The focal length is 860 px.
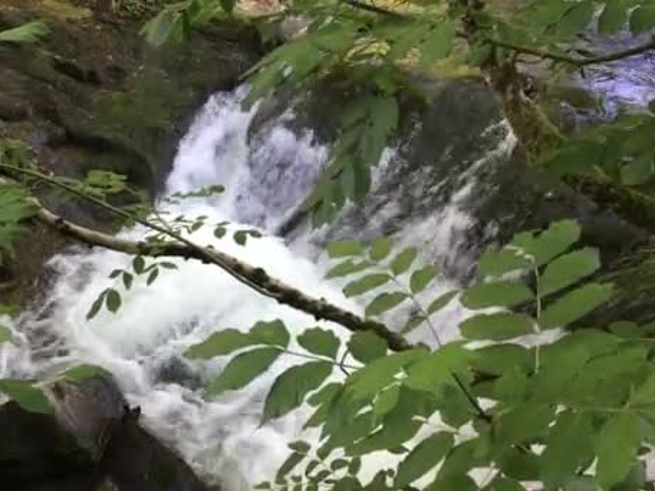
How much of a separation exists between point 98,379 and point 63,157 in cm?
350

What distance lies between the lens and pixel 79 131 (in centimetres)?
820

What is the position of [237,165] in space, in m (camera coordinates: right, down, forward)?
(-0.96, -0.86, 9.25)

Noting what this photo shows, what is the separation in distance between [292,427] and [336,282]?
1892 millimetres

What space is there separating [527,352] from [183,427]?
473cm

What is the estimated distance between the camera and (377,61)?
156 centimetres

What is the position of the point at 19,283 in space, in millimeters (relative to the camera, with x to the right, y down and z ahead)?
(-2309, 285, 6442)

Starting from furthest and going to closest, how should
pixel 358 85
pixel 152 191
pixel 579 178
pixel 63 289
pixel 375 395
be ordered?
pixel 152 191, pixel 63 289, pixel 579 178, pixel 358 85, pixel 375 395

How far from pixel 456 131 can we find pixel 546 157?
261 inches

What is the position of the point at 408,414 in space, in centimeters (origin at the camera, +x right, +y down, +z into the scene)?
(8, 17, 89)

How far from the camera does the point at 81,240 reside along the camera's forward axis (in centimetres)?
211

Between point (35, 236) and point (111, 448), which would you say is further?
point (35, 236)

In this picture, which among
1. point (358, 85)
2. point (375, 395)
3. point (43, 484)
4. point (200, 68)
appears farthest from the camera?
point (200, 68)

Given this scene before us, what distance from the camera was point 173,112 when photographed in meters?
9.32

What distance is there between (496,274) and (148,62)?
9.61 meters

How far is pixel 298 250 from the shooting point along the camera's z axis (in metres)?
7.70

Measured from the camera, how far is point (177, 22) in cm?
150

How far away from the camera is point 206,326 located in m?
6.39

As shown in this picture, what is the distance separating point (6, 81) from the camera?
8305 mm

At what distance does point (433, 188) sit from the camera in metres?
7.44

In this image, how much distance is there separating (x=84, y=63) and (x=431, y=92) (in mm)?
3930

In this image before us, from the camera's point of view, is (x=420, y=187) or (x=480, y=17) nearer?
(x=480, y=17)

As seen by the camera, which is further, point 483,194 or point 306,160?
point 306,160
